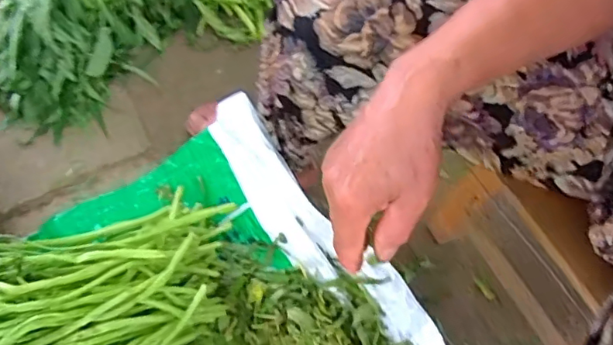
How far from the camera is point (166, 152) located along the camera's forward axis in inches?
32.19

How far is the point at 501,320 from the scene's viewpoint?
0.735m

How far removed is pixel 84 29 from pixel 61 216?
0.979ft

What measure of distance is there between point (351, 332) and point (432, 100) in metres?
0.436

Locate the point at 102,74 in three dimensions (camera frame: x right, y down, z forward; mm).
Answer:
(-342, -164, 845)

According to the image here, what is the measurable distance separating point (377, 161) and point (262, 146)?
0.378m

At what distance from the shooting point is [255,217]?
29.37 inches

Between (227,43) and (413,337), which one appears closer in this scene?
(413,337)

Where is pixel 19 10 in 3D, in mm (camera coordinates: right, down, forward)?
(-448, -253, 770)

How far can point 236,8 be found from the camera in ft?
2.876

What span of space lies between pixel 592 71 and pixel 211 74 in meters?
0.610

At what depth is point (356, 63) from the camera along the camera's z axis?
41.9 cm

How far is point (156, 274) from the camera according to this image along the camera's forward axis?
631mm

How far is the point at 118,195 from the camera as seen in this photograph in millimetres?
777

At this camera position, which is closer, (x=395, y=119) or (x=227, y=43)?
(x=395, y=119)

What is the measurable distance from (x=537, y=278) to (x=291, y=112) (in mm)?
430

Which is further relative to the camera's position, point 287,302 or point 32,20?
point 32,20

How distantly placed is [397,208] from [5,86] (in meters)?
0.740

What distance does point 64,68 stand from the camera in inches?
31.65

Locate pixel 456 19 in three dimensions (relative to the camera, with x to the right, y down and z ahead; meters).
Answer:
(0.097, -0.100, 0.346)

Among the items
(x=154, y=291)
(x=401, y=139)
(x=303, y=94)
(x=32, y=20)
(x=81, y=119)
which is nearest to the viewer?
(x=401, y=139)

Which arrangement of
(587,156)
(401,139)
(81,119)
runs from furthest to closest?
(81,119) > (587,156) > (401,139)

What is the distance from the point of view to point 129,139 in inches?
32.25
